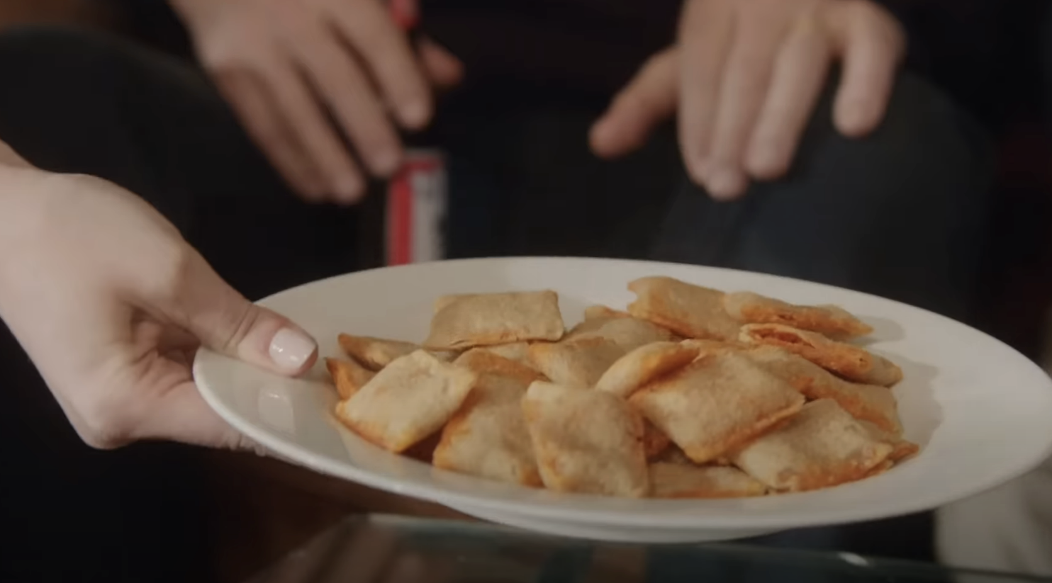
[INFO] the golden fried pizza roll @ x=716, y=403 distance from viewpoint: 45.3 centimetres
